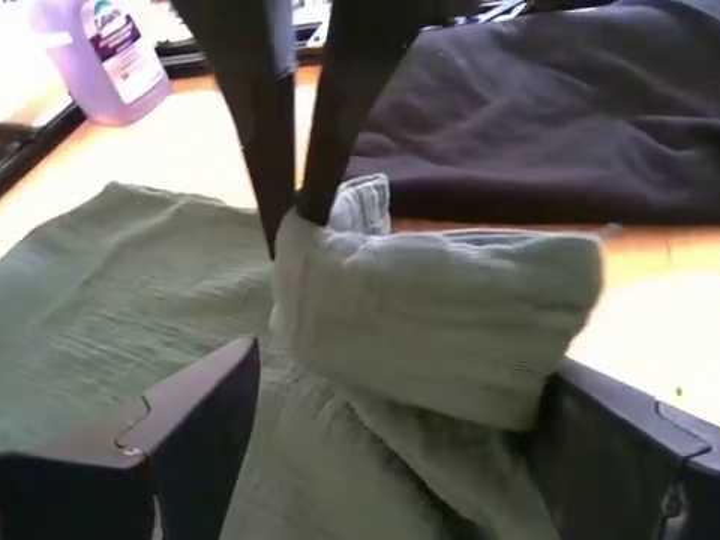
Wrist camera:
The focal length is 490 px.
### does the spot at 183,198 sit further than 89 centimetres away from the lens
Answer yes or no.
no

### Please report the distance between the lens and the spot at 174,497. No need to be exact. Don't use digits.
six centimetres

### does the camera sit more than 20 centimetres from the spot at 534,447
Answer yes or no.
no

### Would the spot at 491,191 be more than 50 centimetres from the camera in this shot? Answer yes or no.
no

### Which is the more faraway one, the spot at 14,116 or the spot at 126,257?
the spot at 14,116

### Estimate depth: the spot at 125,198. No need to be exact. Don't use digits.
forty-two centimetres

